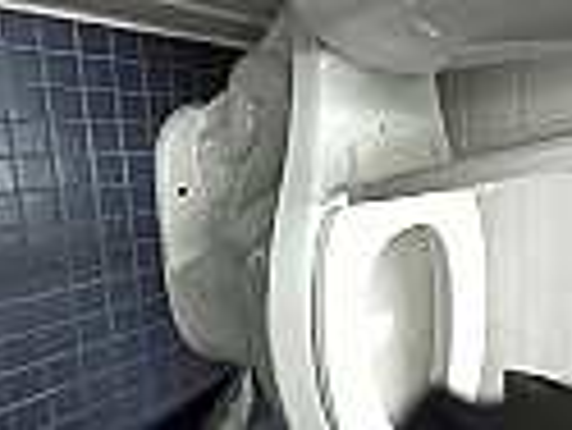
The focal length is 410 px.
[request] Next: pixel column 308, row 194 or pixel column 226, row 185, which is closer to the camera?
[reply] pixel column 308, row 194
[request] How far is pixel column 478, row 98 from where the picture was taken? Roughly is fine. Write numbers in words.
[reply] sixty-two centimetres
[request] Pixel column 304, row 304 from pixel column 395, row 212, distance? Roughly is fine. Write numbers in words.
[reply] sixteen centimetres
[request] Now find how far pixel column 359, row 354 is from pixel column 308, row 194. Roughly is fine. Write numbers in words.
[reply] eighteen centimetres
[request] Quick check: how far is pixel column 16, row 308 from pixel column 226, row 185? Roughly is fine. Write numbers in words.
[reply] thirty-seven centimetres
